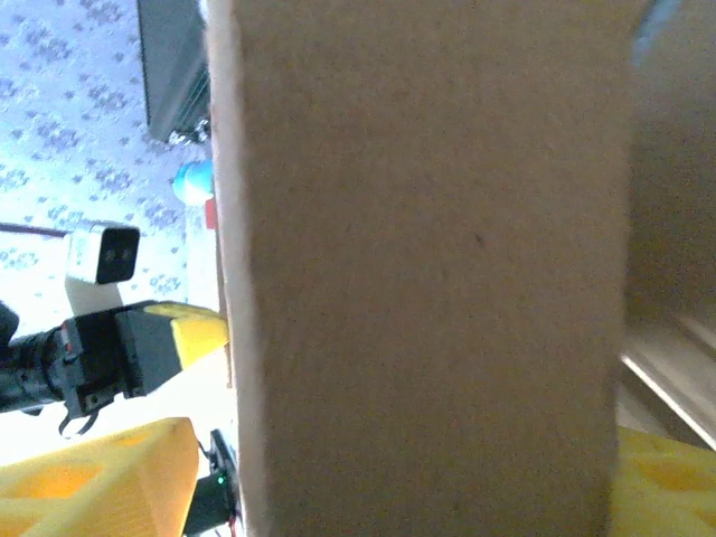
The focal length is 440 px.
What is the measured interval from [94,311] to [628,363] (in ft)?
1.07

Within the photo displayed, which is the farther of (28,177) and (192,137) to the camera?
(28,177)

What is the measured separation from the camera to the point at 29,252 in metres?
0.63

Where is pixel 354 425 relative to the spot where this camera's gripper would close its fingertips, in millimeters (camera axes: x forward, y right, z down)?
(-39, -2, -16)

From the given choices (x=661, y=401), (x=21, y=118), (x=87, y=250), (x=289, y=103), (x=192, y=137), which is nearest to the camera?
(x=289, y=103)

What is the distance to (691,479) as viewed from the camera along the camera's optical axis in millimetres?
65

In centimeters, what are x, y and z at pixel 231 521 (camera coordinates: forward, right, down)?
(52.7, -15.6, 30.8)

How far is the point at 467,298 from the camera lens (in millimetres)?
55

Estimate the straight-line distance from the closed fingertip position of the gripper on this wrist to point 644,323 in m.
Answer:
0.08

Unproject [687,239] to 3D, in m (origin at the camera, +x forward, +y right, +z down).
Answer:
(0.104, 0.079, -0.007)

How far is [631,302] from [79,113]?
723 mm

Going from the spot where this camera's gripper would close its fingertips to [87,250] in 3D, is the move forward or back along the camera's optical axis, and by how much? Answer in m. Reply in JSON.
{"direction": "forward", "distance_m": 0.207}

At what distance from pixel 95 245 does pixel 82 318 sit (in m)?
0.05

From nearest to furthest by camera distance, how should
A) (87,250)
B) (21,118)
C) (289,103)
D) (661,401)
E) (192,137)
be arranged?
(289,103) → (661,401) → (87,250) → (192,137) → (21,118)

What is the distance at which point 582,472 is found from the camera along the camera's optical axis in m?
0.06

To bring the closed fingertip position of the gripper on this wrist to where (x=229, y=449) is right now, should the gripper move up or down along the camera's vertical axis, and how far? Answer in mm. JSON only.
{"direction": "down", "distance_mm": 204}

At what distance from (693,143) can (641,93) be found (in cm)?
1.9

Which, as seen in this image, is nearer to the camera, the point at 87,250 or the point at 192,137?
the point at 87,250

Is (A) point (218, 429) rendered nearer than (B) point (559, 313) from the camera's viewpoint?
No

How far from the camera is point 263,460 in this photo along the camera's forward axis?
54mm

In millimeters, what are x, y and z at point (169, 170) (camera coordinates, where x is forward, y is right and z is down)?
(691, -302, -157)

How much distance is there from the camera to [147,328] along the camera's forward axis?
298mm

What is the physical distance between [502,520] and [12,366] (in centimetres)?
37.4

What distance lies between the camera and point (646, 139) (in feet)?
0.36

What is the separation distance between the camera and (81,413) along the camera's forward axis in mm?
283

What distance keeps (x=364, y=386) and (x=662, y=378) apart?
97 millimetres

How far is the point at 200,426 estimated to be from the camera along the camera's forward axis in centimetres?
70.8
